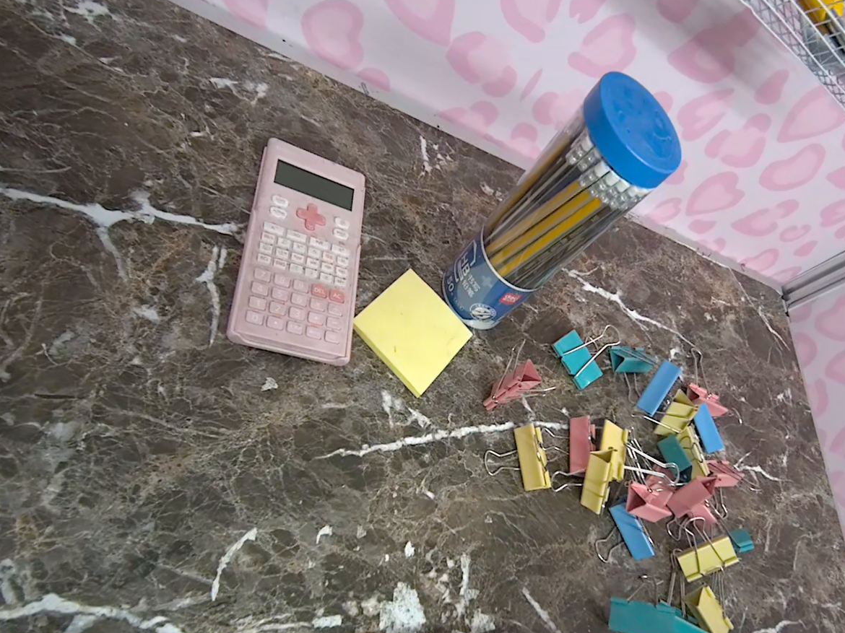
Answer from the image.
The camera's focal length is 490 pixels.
### Tell me the actual length of the blue-lidded pencil tube at pixel (613, 154). Answer in a sentence.
It's about 207 millimetres long.

### Determine the physical width of the blue-lidded pencil tube at pixel (613, 154). Tell me briefly.
The blue-lidded pencil tube at pixel (613, 154): about 63 millimetres.

### distance the pink calculator at pixel (300, 260) and the blue-lidded pencil tube at pixel (613, 154)
Tell me briefly.
Roughly 224 millimetres.

### Tell me the distance from the camera to the blue-lidded pencil tube at pixel (613, 154). Answer in a sentence.
It's roughly 277 millimetres from the lens.

### Give me the depth of the pink calculator at pixel (300, 260). Tell me briefly.
About 355 millimetres.

### how far away is the yellow clip at pixel (526, 434) from the camera in this shot
Answer in a sentence.
The depth is 417 millimetres.

